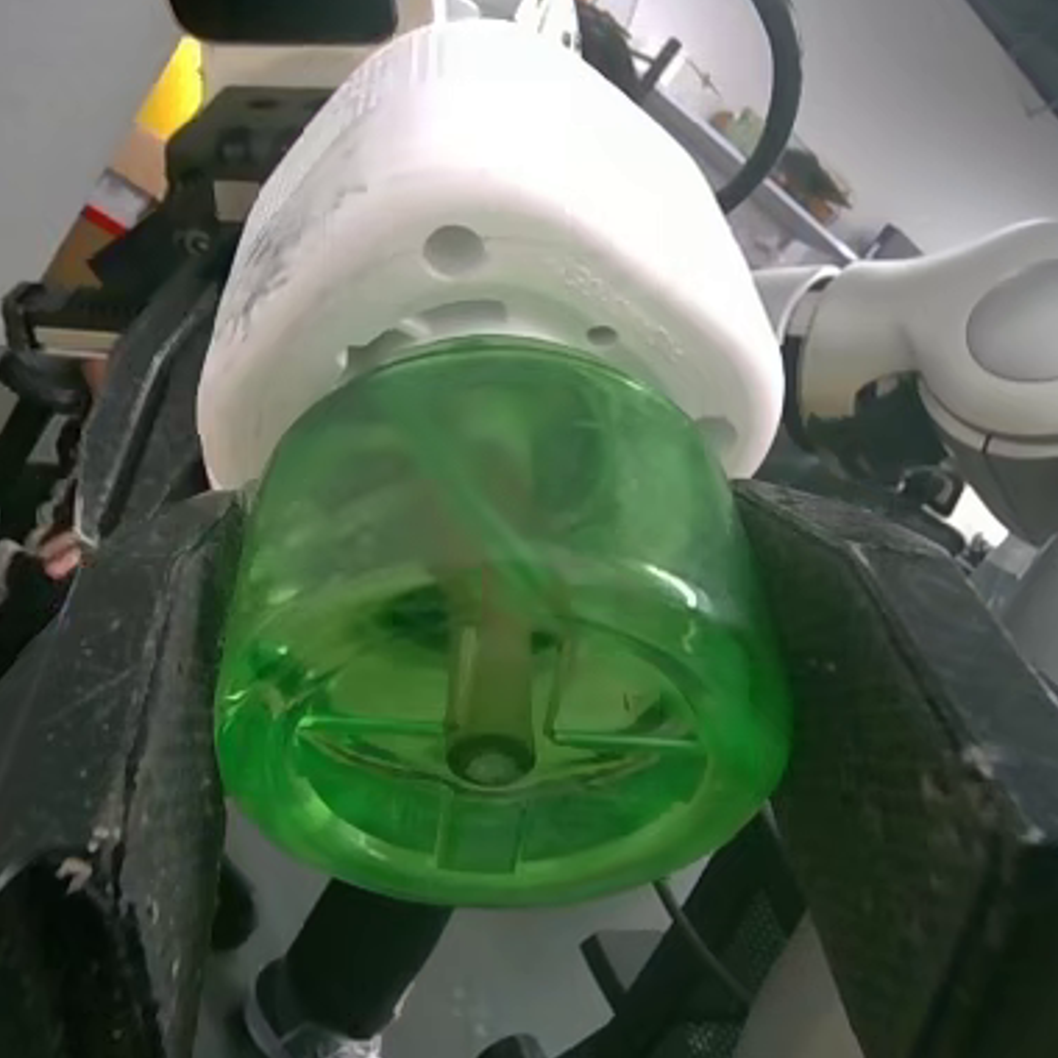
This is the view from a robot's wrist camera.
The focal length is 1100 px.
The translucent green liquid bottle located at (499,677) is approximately 4.0 cm in width.
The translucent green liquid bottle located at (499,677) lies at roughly 8.9 cm from the camera.
